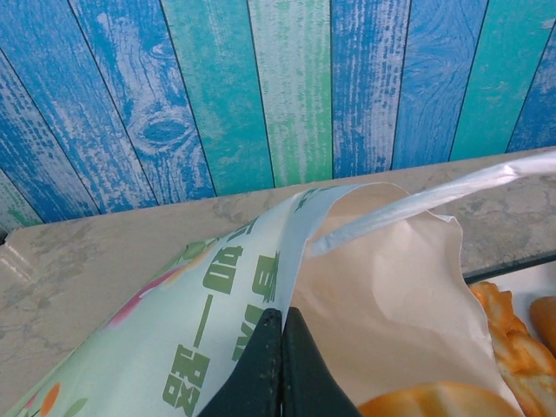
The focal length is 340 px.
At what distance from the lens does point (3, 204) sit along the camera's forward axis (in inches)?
20.30

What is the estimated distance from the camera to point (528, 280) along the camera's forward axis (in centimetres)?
35.5

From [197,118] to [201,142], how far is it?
3.6 cm

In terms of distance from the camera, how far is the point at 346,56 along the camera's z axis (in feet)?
1.41

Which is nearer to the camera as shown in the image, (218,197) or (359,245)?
(359,245)

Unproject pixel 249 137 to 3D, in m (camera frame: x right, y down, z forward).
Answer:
(-0.043, -0.103, 0.489)

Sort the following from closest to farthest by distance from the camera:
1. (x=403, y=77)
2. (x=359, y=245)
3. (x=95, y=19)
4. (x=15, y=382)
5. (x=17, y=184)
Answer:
1. (x=359, y=245)
2. (x=15, y=382)
3. (x=95, y=19)
4. (x=403, y=77)
5. (x=17, y=184)

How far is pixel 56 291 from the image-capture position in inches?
16.76

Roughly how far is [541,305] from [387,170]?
287mm

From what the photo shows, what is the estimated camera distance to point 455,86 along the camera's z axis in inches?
18.37

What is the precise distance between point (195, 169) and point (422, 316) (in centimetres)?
43.6

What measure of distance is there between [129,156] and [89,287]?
7.36 inches

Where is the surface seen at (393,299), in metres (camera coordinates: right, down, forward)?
(0.045, 0.036, 0.136)

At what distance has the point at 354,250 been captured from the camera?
135 mm

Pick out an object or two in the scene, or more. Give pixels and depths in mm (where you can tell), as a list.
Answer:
- fake bread (434, 402)
- paper bag (382, 287): 136 mm

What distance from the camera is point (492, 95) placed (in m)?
0.48

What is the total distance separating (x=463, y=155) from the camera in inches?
21.32

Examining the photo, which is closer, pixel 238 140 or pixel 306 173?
pixel 238 140
